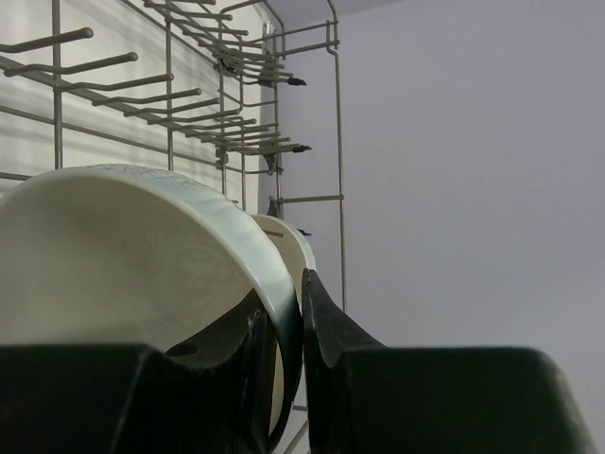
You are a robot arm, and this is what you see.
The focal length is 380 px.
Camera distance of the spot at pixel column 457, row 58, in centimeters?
Roughly 56.1 cm.
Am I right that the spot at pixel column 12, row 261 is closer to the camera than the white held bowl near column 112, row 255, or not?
Yes.
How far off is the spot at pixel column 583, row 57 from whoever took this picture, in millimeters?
Roughly 501 mm.
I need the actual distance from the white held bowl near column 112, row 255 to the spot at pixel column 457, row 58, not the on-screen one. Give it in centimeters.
Roughly 57.7 cm.
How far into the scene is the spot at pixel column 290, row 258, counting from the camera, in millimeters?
Roughly 358 mm.
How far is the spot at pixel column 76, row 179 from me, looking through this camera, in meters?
Roughly 0.116 m.
